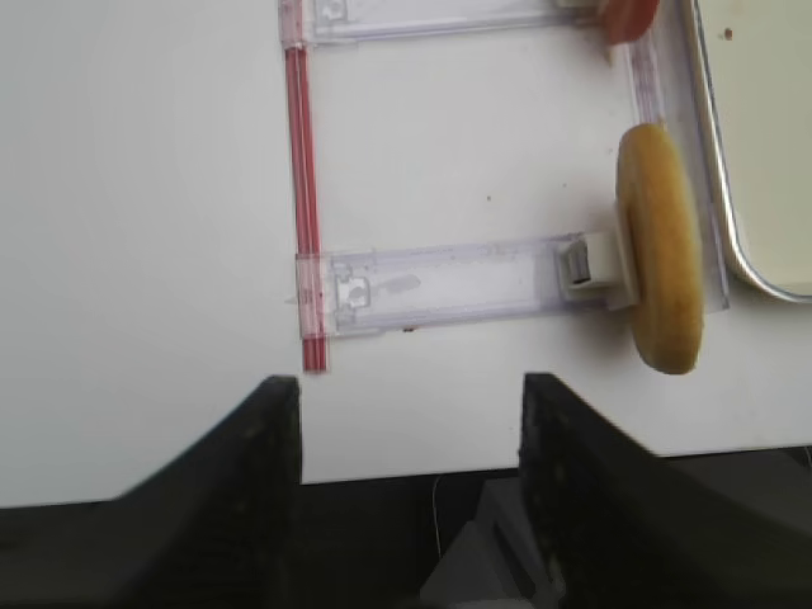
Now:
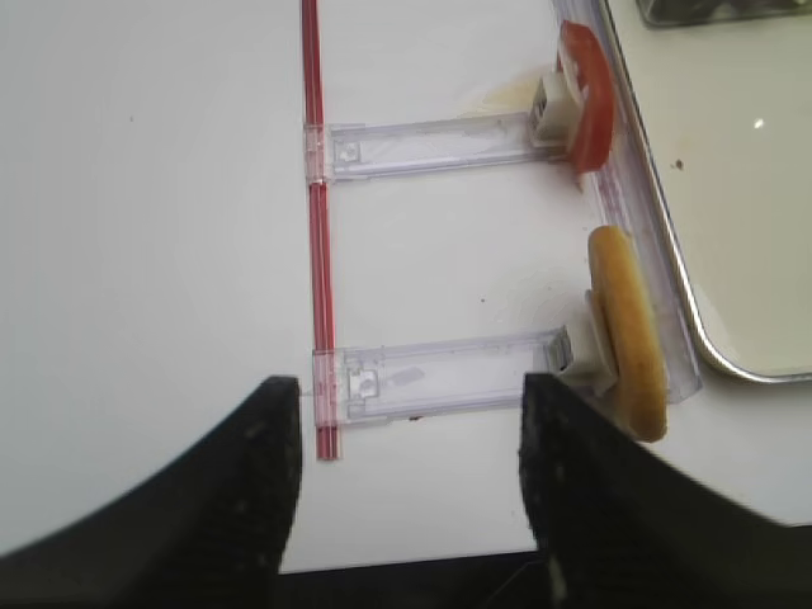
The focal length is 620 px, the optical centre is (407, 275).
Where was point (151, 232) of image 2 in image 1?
[98, 106]
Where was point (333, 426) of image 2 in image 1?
[320, 338]
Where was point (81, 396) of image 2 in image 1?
[36, 299]
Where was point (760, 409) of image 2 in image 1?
[784, 324]
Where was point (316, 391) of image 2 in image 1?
[301, 299]
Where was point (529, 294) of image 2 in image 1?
[542, 192]
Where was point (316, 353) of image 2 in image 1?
[299, 257]
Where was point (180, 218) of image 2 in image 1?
[132, 89]
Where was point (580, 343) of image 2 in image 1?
[601, 260]
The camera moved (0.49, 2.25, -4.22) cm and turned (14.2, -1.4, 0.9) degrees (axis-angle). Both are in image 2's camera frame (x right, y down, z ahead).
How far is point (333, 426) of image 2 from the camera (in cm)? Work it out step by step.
In image 1: (320, 338)
Lens distortion: small
Corrected for the turn = (320, 338) rotated by (-14.2, 1.4, -0.9) degrees = (333, 502)
Shift in y = 502 - 426 = 76 px
Pixels from centre = 502 - 275 = 227 px
Depth = (focal length * move down - pixels from centre * move ahead) / shift = (620 * 2.25 - 227 * (-4.22)) / 76 = (1395 - (-957.94)) / 76 = 2352.94 / 76 = 31.0 cm
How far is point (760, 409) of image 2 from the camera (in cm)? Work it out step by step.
In image 1: (784, 324)
Lens distortion: small
Corrected for the turn = (784, 324) rotated by (-14.2, 1.4, -0.9) degrees = (827, 481)
Shift in y = 481 - 409 = 72 px
Pixels from centre = 481 - 275 = 206 px
Depth = (focal length * move down - pixels from centre * move ahead) / shift = (620 * 2.25 - 206 * (-4.22)) / 72 = (1395 - (-869.32)) / 72 = 2264.32 / 72 = 31.4 cm
